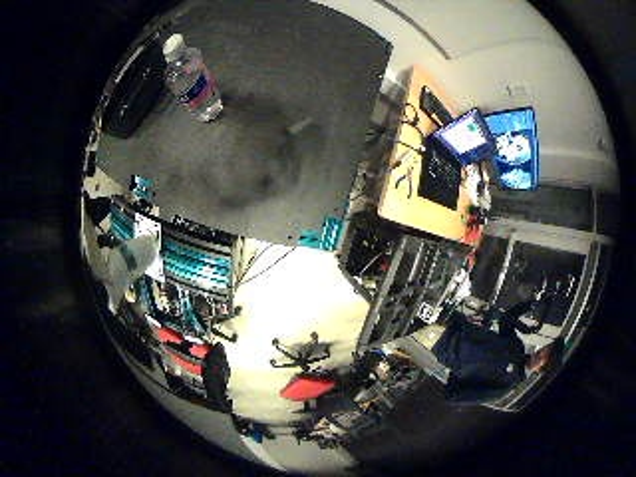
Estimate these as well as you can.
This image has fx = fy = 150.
**What's the depth of the dark grey table at (299, 90) in this frame, in cm?**
Approximately 33.0cm

**Work out how far the point at (255, 326) is from the camera's viewpoint. (Unit: cm)**
Approximately 103.8cm

**Between the point at (398, 96) and the point at (440, 219), what's closest to the camera?**
The point at (440, 219)

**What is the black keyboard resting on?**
The black keyboard is on the light orange-brown desk.

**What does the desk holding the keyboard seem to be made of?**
It seems to be made of light-coloured wood or a wood-look board.

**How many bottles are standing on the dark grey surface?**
Just one.

